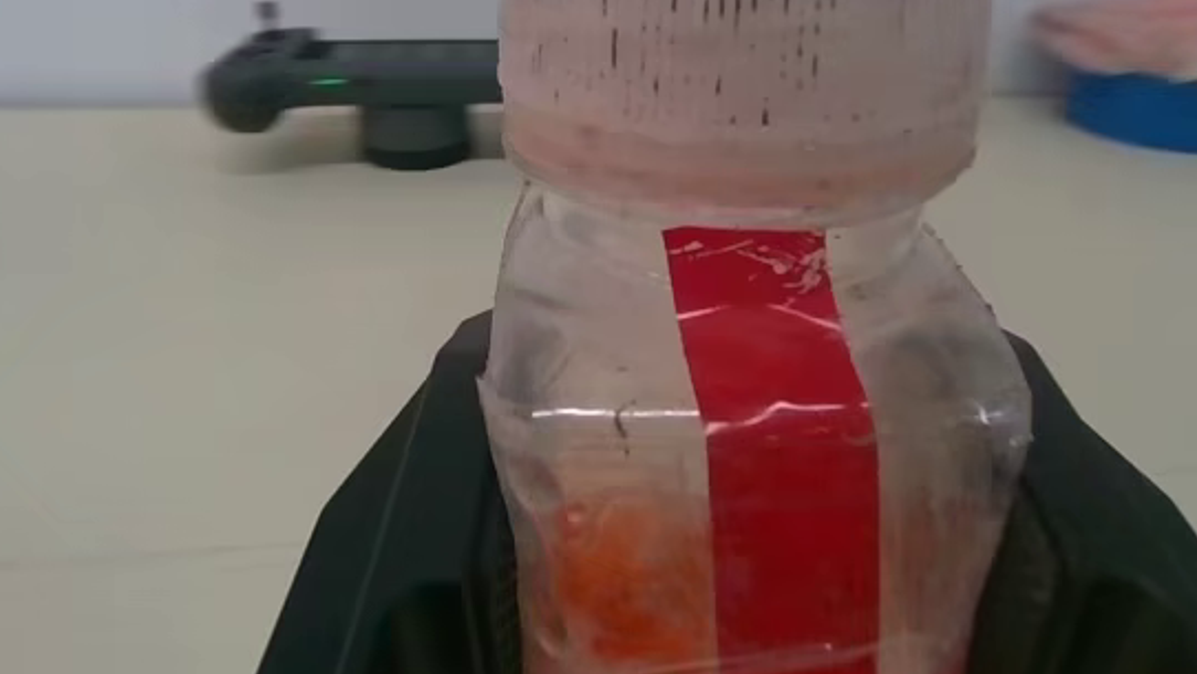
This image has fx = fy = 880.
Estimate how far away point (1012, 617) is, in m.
0.06
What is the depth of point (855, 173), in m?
0.06
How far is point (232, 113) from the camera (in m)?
0.45
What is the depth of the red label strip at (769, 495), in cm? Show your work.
Actual size ≈ 1.1 cm
Opposite edges: (712, 502), (877, 484)
Size in the image = √((877 − 712)² + (502 − 484)²) = 166 px
Depth = focal length × actual size ÷ size in the image = 880 × 1.1 ÷ 166 = 5.8 cm
